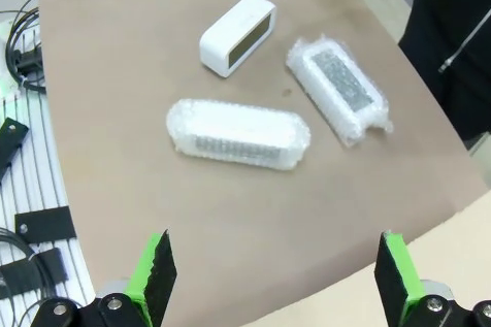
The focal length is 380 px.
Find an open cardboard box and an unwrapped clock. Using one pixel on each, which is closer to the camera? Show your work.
Open cardboard box: pixel (471, 258), depth ≈ 36.0 cm
Unwrapped clock: pixel (237, 33), depth ≈ 52.7 cm
Comparison: 36.0 < 52.7
Closer: open cardboard box
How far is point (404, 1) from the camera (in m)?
1.966
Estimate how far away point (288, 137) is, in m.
0.452
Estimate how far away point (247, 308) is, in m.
0.429
